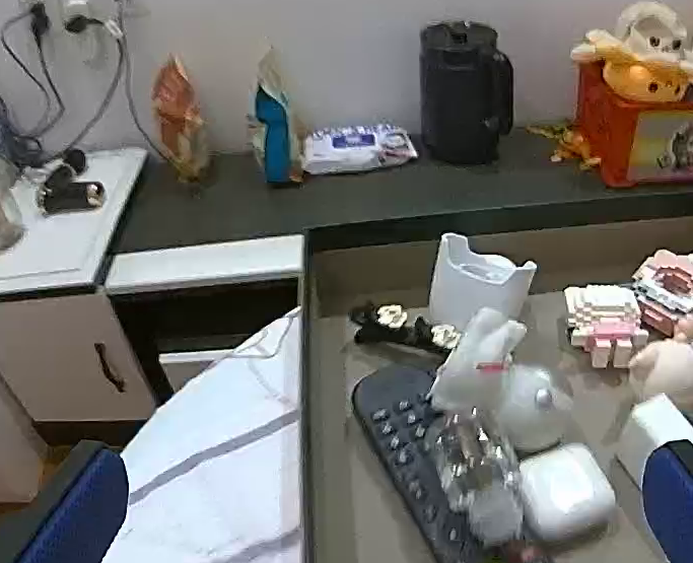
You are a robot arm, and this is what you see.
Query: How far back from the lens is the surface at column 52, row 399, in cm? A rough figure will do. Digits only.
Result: 109
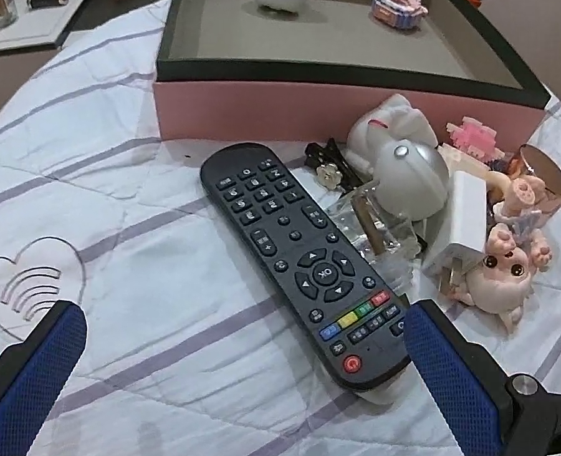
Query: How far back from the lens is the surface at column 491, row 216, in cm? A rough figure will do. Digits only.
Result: 19
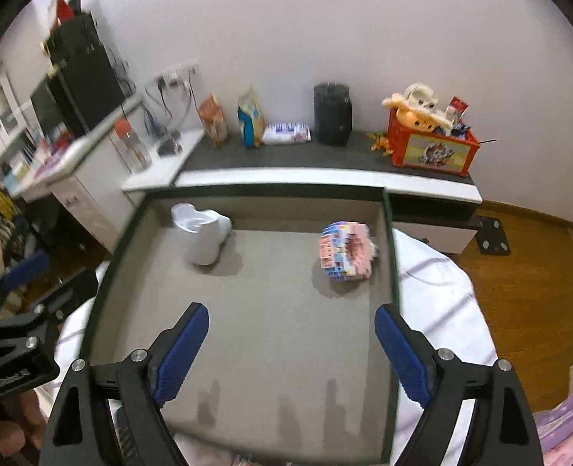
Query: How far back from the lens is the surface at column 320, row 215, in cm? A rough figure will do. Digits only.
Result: 25
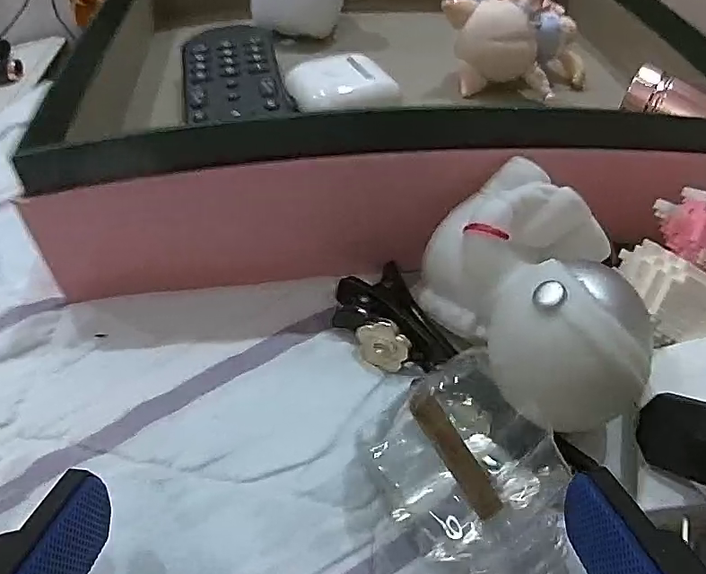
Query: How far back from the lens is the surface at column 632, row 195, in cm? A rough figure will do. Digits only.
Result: 16
